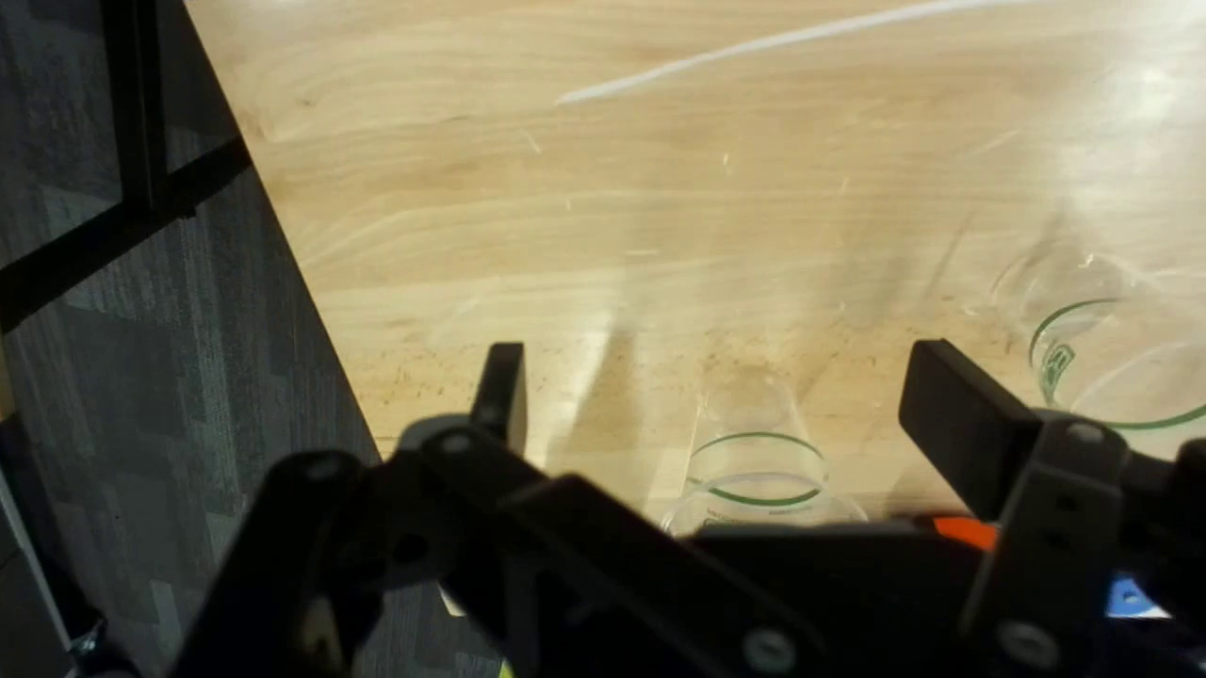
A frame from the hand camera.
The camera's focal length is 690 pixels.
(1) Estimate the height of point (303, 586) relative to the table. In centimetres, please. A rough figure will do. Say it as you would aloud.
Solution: twenty-seven centimetres
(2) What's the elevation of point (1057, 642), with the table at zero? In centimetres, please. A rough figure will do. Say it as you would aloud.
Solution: twenty-seven centimetres
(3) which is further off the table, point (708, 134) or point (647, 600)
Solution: point (647, 600)
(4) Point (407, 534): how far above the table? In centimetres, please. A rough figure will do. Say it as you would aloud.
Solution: twenty-five centimetres
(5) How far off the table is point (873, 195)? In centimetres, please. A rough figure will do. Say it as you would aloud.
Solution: zero centimetres
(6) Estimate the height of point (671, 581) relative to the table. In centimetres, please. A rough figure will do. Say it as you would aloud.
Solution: twenty-seven centimetres
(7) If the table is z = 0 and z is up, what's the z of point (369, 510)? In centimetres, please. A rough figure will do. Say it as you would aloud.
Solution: twenty-five centimetres
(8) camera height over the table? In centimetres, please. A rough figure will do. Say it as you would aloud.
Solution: thirty-two centimetres
